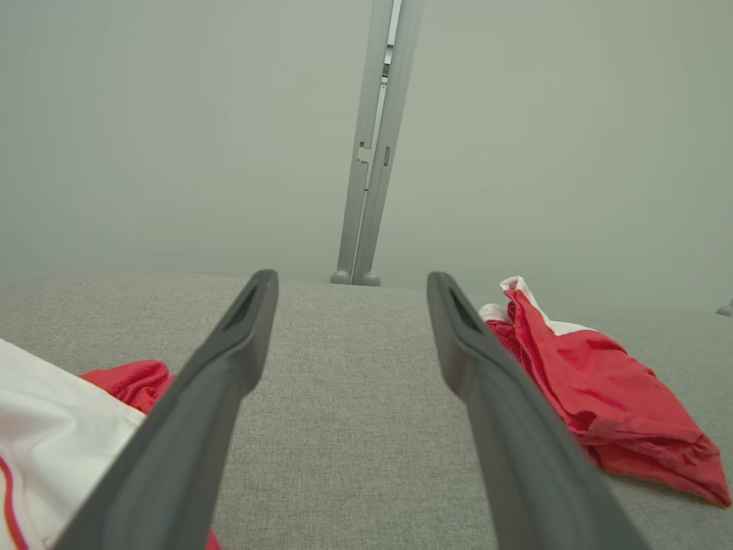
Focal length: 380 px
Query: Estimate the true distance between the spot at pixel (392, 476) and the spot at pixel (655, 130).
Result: They're about 852 mm apart.
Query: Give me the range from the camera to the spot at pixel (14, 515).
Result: 138 mm, roughly.
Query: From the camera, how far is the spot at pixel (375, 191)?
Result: Around 720 mm.
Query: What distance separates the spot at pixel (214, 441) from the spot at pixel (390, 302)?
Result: Roughly 386 mm in a straight line.
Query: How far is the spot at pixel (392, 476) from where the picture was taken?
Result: It's 239 mm away.
